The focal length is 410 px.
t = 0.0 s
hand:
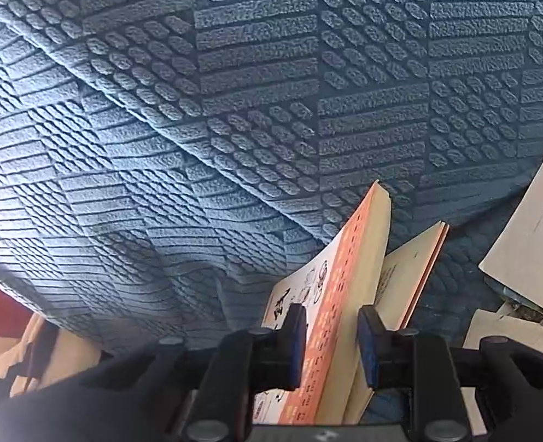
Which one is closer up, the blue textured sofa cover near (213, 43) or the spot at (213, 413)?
spot at (213, 413)
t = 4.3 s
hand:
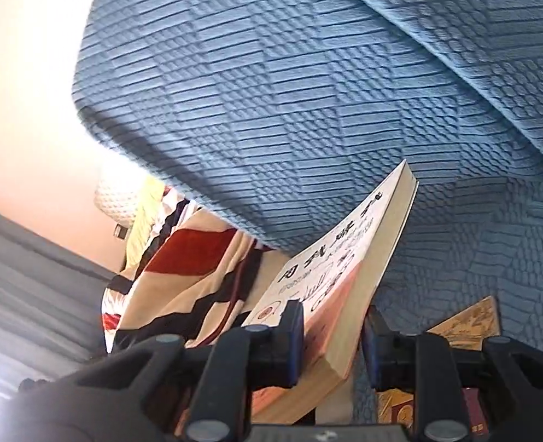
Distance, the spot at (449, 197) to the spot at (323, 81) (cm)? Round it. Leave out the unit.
19
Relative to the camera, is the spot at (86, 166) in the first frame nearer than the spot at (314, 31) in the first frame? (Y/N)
N
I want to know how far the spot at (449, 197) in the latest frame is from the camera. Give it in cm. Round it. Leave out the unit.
42
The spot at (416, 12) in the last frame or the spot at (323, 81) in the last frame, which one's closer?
spot at (416, 12) in the last frame
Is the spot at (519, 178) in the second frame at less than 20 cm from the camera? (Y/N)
N
